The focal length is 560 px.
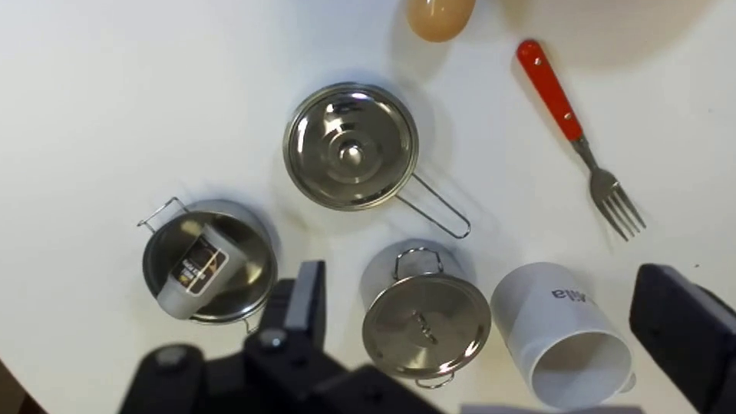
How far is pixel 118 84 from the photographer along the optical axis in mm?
397

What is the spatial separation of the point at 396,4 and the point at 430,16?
1.63 inches

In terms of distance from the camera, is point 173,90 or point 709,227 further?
point 709,227

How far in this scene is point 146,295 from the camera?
0.469 metres

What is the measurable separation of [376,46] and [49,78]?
0.742 ft

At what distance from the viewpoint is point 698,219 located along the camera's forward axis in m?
0.483

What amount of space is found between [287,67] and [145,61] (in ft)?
0.317

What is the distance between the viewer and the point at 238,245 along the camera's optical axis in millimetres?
429

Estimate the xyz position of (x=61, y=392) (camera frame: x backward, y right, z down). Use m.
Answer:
(-0.505, -0.275, 0.166)

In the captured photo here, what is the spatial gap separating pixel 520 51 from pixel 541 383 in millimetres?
259

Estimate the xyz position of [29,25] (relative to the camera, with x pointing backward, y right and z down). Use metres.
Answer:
(-0.378, -0.223, -0.120)

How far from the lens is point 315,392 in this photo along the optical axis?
0.308 feet

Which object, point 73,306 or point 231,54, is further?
point 73,306

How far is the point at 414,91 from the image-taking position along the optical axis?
41.6 cm

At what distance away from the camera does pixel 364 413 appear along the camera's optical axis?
0.087 meters

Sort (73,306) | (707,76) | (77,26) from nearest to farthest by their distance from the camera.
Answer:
(77,26), (707,76), (73,306)

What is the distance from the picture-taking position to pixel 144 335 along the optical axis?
48.6cm

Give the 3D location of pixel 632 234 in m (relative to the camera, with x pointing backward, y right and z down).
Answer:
(-0.484, 0.229, 0.024)

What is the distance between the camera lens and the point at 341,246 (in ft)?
1.522

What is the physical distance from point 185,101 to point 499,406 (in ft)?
1.339

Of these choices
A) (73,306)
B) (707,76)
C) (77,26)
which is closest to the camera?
(77,26)

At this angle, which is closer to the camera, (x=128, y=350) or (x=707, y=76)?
(x=707, y=76)

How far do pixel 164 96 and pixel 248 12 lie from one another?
0.277ft
